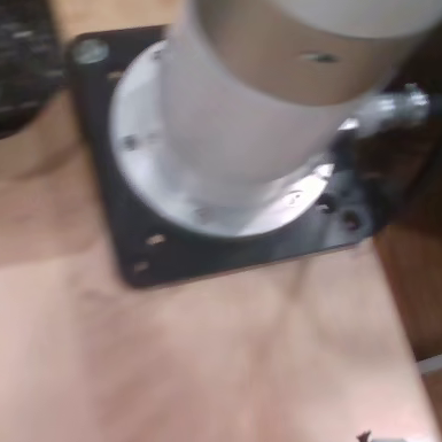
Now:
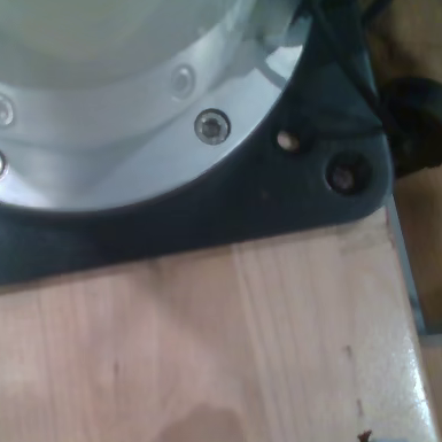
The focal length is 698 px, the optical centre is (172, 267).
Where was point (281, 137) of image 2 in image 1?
[321, 204]
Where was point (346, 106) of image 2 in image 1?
[347, 191]
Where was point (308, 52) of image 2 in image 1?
[336, 166]
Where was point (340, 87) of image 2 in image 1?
[343, 183]
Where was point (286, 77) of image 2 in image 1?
[328, 177]
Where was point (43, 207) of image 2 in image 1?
[232, 234]
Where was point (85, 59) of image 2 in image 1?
moved
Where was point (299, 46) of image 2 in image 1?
[333, 163]
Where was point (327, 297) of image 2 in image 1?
[348, 278]
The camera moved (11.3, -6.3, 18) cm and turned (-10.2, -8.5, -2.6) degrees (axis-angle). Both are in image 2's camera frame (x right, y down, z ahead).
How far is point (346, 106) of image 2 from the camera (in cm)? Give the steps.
Match in image 1: (347, 191)
Lens distortion: small
With the camera's turn undone = (347, 191) rotated by (10.2, 8.5, 2.6) degrees = (478, 65)
Parallax in x = 478 - 346 = 132 px
Pixels from centre = 478 - 172 = 306 px
Depth = (focal length · move right - pixels from centre · move ahead) / parallax = (698 · 11.3 - 306 · 18) / 132 = (7887.4 - 5508) / 132 = 2379.4 / 132 = 18.0 cm
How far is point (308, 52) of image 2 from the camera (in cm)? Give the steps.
Match in image 1: (336, 166)
Lens distortion: small
With the camera's turn undone = (336, 166) rotated by (10.2, 8.5, 2.6) degrees = (468, 37)
Parallax in x = 468 - 308 = 160 px
Pixels from centre = 468 - 172 = 296 px
Depth = (focal length · move right - pixels from centre · move ahead) / parallax = (698 · 11.3 - 296 · 18) / 160 = (7887.4 - 5328) / 160 = 2559.4 / 160 = 16.0 cm
